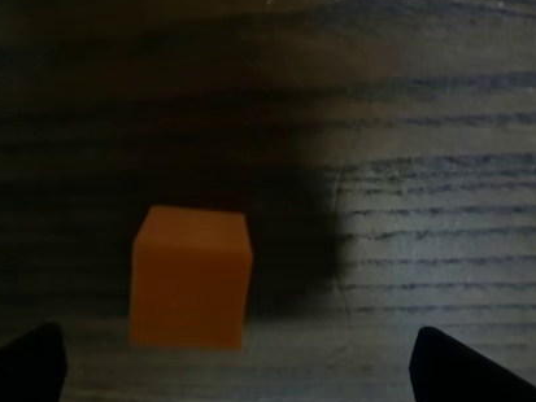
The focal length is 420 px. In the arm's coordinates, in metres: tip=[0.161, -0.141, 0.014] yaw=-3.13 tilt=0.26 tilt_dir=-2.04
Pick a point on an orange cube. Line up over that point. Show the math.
Orange cube: at (192, 278)
Where the gripper would land: (233, 352)
Gap right in the picture ≈ -0.009 m
Gap up in the picture ≈ 0.019 m
Picture right, in the arm's axes = (cos(yaw), sin(yaw)) = (cos(-3.13), sin(-3.13)) = (-1.000, -0.012)
Picture up, in the arm's axes = (-sin(yaw), cos(yaw)) = (0.012, -1.000)
Move = gap right × picture right + gap up × picture up = -0.009 × (-1.000, -0.012) + 0.019 × (0.012, -1.000) = (0.009, -0.019) m
Target = tip + move = (0.161, -0.141) + (0.009, -0.019) = (0.170, -0.160) m
Distance to move = √(0.009² + (-0.019)²) = 0.021 m
Already lined up (within 0.02 m)? 0.021 ≥ 0.02, so no
